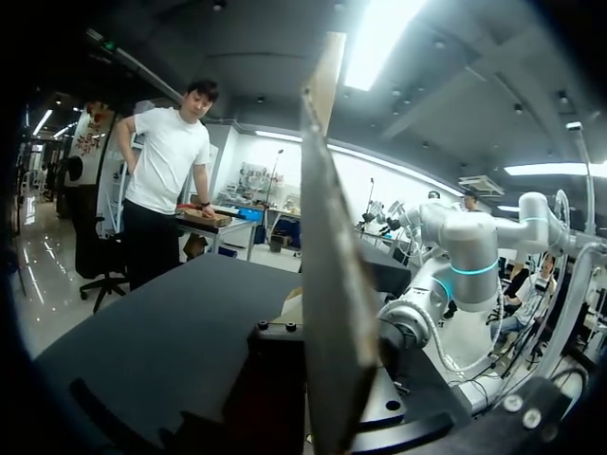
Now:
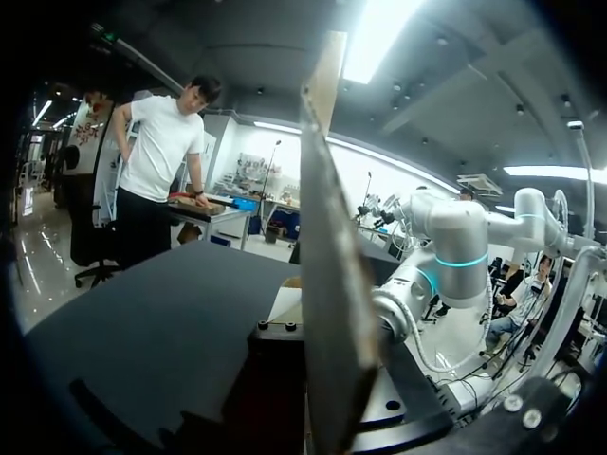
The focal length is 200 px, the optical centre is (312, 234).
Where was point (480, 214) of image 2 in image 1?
[491, 225]
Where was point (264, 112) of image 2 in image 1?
[265, 121]
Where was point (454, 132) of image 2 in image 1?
[454, 134]
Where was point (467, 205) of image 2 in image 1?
[478, 216]
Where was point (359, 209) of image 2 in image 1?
[364, 216]
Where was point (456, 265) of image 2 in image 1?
[470, 273]
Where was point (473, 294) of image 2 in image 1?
[485, 298]
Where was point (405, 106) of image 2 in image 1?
[405, 111]
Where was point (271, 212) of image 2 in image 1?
[275, 221]
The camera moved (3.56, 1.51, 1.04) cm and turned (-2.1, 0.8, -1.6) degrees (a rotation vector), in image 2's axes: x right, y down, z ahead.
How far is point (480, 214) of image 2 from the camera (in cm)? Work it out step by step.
In image 1: (491, 225)
Lens distortion: too large to triangulate
Estimated depth: about 23.5 cm
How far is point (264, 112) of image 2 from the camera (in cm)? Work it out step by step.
In image 1: (265, 121)
Lens distortion: too large to triangulate
Estimated depth: about 391.4 cm
